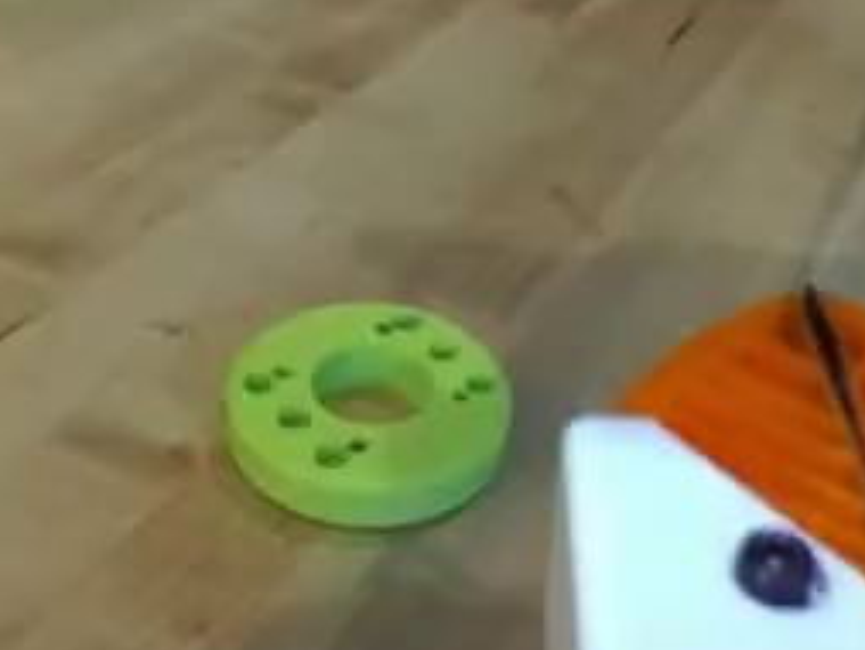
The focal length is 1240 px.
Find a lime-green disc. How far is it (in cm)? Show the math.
Pixel: (367, 473)
Endpoints: (227, 413), (511, 413)
Span in the image = 511 − 227 = 284 px
True span ≈ 8.9 cm
Depth = focal length × true span ÷ span in the image = 1240 × 8.9 ÷ 284 = 38.9 cm
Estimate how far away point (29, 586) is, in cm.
34.7
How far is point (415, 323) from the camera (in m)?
0.430
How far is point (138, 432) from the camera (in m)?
0.399
